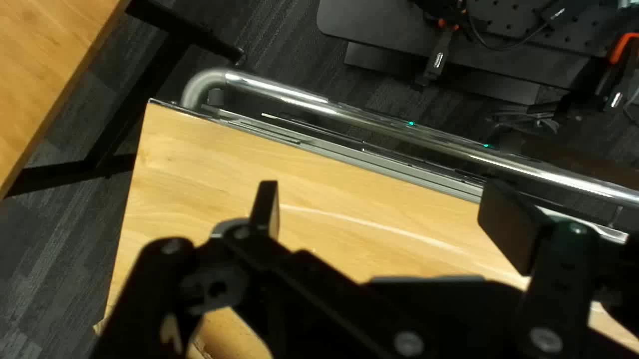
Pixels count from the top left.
**Question:** depth of the shiny tubular metal rail located at <399, 128>
(Unit: mm)
**Answer:** 492 mm

**Question:** In terms of depth, which comes first from the camera: the point at <22, 294> or the point at <358, 272>?
**Answer:** The point at <358, 272>

**Question:** Of the point at <86, 204> and the point at <146, 290>, which is a longer way from the camera?
**Answer:** The point at <86, 204>

**Question:** What's the distance from my viewpoint to the point at <78, 258>? (Unit: mm)
**Answer:** 1569 mm

**Question:** How much distance separates the camera from the point at <321, 116>? (Unit: mm)
**Answer:** 510 mm

**Question:** Along the viewing direction, how far away is the point at <584, 327>? (Unit: mm)
**Answer:** 75 mm

